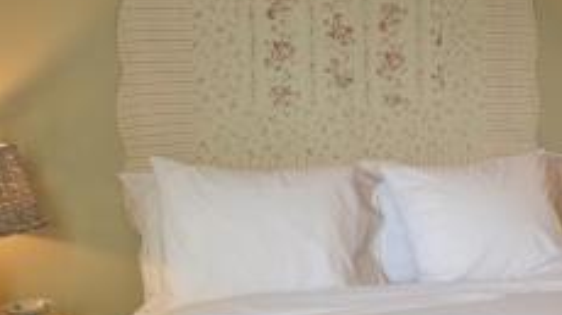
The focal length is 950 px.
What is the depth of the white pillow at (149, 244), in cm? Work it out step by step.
Endpoints: (134, 171), (159, 298)
Real size: about 35.3 cm
Size in the image = sqrt((159 - 134)^2 + (298 - 171)^2) = 129 px
Depth = focal length * real size / size in the image = 950 * 35.3 / 129 = 260.0 cm
